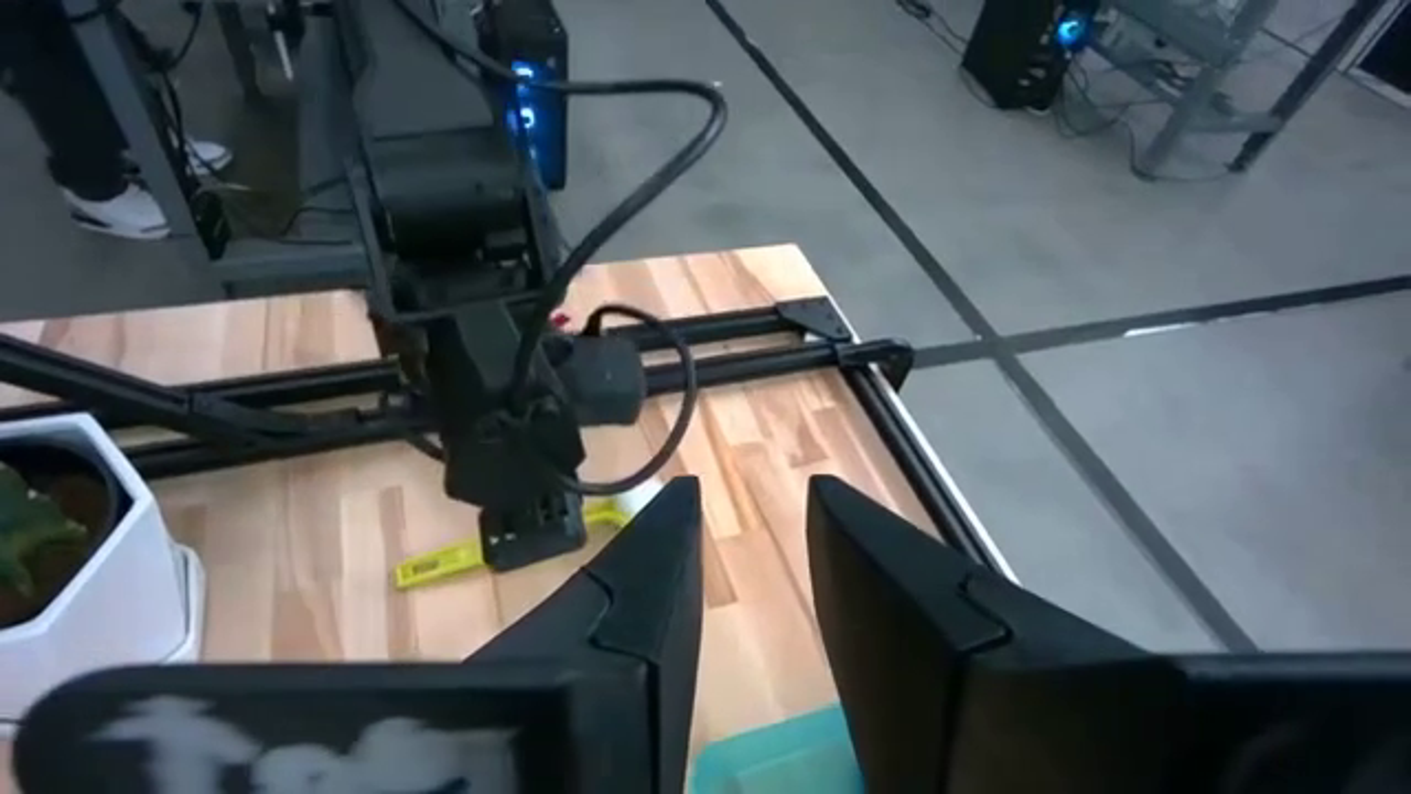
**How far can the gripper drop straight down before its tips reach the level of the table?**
396 millimetres

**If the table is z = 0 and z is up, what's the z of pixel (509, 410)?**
250 millimetres

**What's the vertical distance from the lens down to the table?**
488 millimetres

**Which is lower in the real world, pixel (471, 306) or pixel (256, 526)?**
pixel (256, 526)

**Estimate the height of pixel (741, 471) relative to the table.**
0 millimetres

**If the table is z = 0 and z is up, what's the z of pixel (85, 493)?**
125 millimetres

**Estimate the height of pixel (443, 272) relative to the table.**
270 millimetres

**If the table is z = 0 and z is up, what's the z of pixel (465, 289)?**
268 millimetres

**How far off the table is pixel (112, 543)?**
138 millimetres

